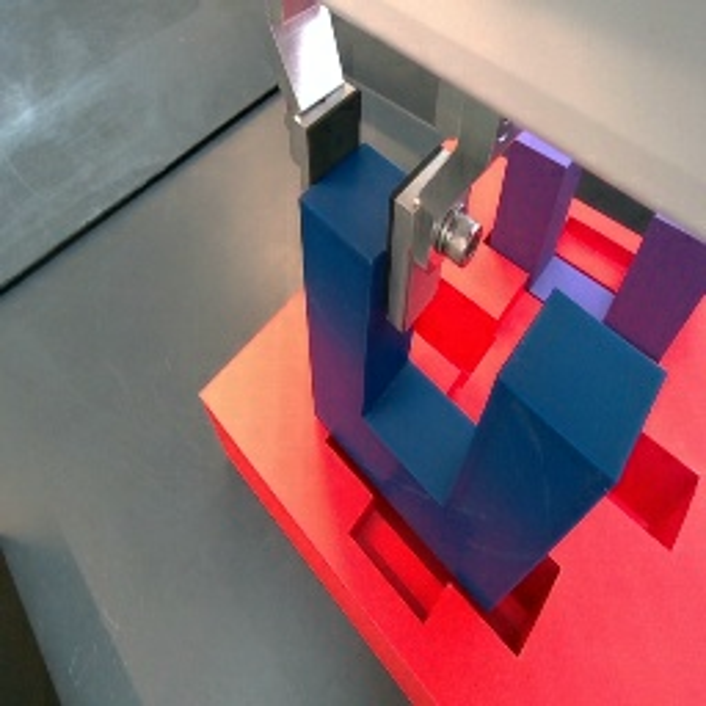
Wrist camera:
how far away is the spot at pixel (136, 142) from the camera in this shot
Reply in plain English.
38.2 cm or so.
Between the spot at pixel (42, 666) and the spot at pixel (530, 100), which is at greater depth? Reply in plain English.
The spot at pixel (42, 666), by depth.
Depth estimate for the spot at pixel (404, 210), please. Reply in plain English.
Maybe 11.4 cm.
